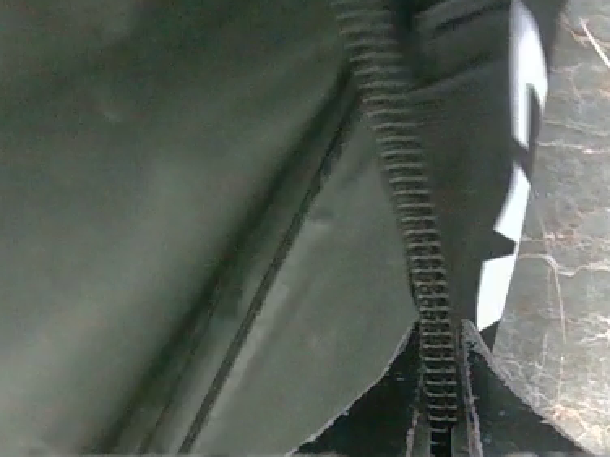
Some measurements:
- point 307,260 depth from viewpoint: 10 inches.
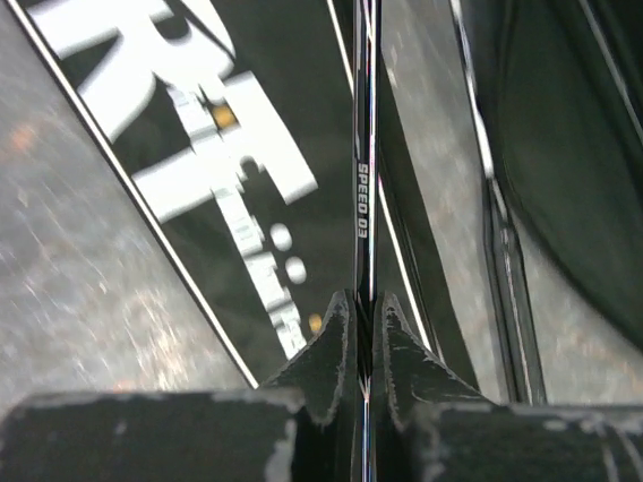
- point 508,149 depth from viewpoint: 14 inches.
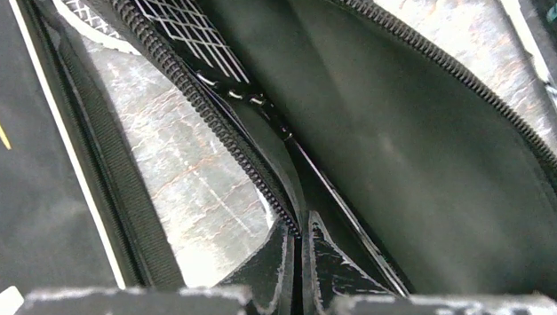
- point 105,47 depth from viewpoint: 11 inches.
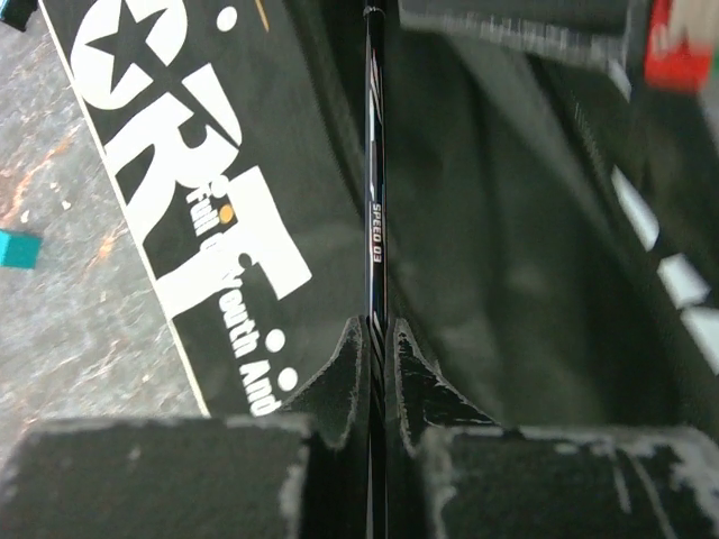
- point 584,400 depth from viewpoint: 9 inches.
